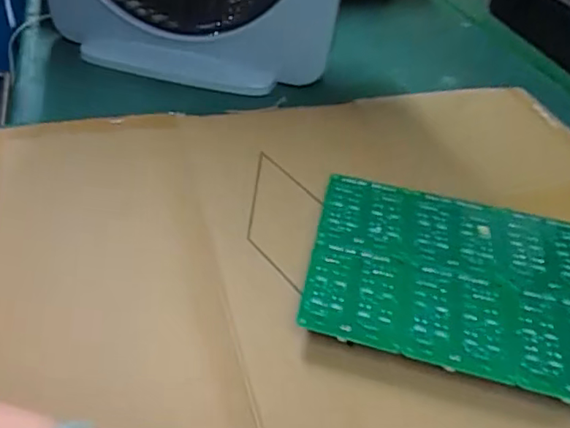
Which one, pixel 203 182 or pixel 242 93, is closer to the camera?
pixel 203 182

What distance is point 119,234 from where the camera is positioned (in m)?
0.604

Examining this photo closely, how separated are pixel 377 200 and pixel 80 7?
0.469 meters

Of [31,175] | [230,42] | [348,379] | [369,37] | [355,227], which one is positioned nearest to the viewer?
[348,379]

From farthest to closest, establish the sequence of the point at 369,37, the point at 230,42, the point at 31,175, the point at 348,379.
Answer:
the point at 369,37 → the point at 230,42 → the point at 31,175 → the point at 348,379

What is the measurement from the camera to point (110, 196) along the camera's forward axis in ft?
1.920

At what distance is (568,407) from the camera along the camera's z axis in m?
0.395

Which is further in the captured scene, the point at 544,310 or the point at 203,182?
the point at 203,182

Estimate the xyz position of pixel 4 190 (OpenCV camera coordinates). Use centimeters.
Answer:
(-30.8, -2.7, 57.1)

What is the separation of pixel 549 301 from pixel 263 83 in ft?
1.269

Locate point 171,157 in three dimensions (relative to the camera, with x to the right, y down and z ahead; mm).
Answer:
(-119, -59, 572)

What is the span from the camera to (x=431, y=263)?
0.456 metres

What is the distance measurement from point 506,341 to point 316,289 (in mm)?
128

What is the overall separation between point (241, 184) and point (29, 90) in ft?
0.962

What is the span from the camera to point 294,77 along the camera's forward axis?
2.283 ft

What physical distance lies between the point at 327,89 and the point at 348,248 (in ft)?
1.015

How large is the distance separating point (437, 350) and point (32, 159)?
0.428m

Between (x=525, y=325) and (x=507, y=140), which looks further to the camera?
(x=507, y=140)

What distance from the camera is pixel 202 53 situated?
0.676 m

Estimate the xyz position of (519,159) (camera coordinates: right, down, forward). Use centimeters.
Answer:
(25.8, -6.0, 69.8)

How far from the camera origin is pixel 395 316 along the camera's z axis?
40.8 centimetres

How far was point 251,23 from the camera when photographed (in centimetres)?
66.7

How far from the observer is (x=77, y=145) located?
1.847ft
